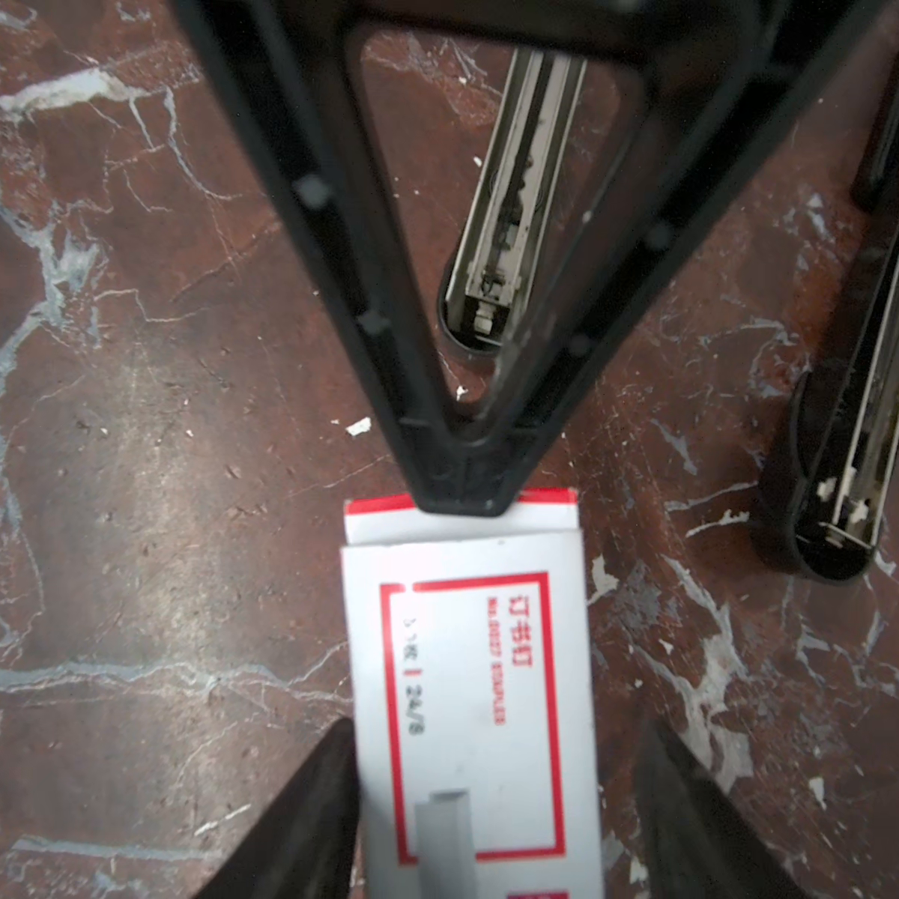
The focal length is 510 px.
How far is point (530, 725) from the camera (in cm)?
8.0
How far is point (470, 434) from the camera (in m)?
0.074
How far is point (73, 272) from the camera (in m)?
0.156
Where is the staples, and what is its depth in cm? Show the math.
Position in the image: (470, 661)
Edges: (354, 705), (592, 692)
Apparent size = √((592 − 354)² + (705 − 692)²) = 238 px
True size ≈ 3.8 cm
Distance from the camera = focal length × true size / apparent size = 510 × 3.8 / 238 = 8.1 cm
